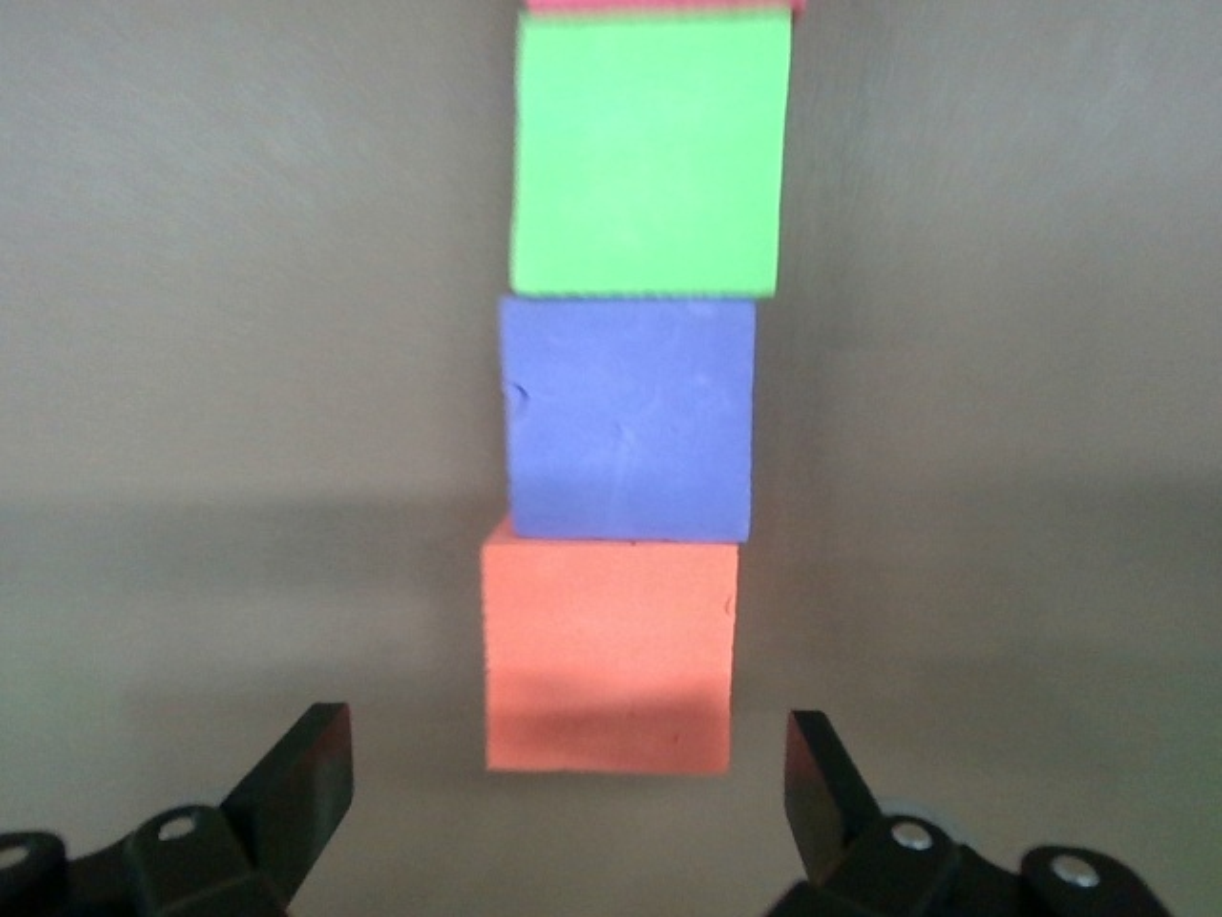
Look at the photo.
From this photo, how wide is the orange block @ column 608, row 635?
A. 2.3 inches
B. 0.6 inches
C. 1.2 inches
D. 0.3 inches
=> A
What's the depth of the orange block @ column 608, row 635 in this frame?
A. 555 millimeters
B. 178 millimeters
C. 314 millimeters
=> B
